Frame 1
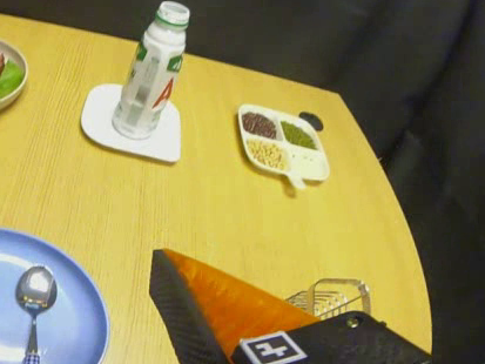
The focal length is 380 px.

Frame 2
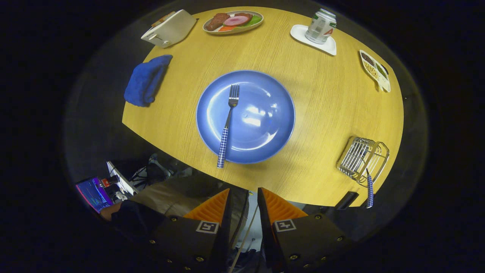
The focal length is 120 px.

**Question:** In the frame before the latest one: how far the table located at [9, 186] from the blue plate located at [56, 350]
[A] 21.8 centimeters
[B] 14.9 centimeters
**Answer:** A

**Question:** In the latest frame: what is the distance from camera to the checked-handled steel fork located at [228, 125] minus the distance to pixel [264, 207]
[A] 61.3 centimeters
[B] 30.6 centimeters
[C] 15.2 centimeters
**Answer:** C

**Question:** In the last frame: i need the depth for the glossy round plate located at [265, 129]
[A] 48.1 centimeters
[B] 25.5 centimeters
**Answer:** B

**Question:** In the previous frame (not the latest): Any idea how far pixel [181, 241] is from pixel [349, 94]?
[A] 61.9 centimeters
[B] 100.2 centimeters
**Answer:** A

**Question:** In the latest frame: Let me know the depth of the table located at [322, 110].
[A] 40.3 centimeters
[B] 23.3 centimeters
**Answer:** B

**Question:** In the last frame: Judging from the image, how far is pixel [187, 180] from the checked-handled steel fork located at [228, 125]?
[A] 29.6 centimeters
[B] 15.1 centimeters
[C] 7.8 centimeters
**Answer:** A

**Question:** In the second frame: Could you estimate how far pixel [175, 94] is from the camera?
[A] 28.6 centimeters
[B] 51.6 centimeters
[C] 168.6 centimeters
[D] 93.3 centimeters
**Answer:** A

